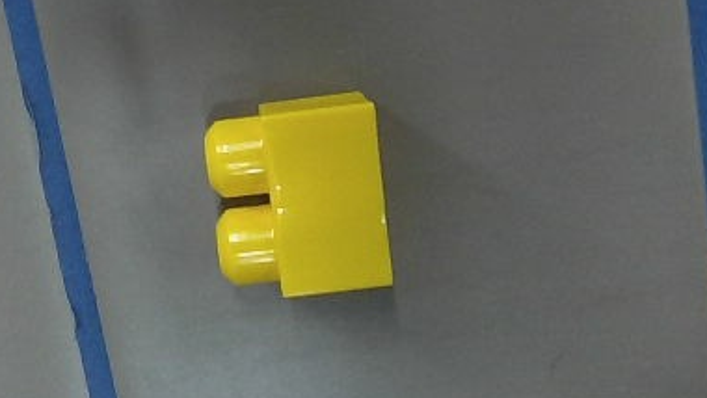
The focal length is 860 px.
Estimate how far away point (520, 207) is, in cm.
31.6
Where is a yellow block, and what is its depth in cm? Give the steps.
Pixel: (307, 155)
Edges: (287, 102), (308, 294)
Span in the image = sqrt((308 - 287)**2 + (294 - 102)**2) = 193 px
Physical span ~ 6.4 cm
Distance from the camera = focal length * physical span / span in the image = 860 * 6.4 / 193 = 28.5 cm
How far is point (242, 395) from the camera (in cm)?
32.5
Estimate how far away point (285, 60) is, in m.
0.31
